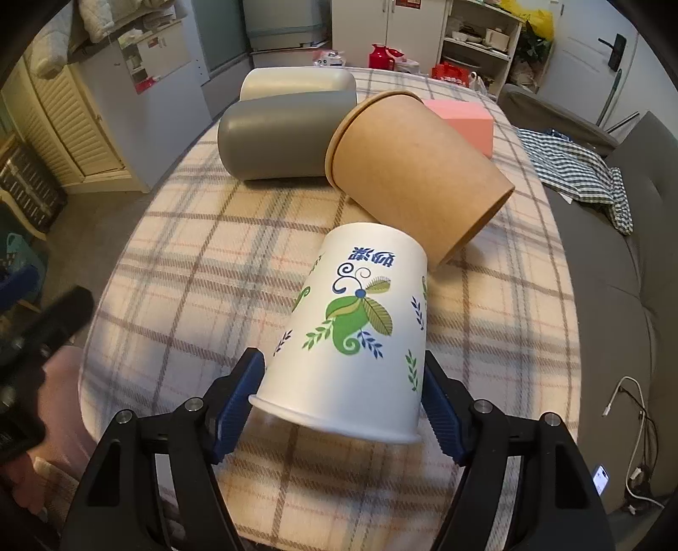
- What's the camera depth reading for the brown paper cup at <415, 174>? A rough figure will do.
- 12 centimeters.
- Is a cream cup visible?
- Yes.
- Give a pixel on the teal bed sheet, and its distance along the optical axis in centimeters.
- I can't spot any teal bed sheet.
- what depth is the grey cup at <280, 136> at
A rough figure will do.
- 15 centimeters.
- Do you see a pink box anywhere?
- Yes.
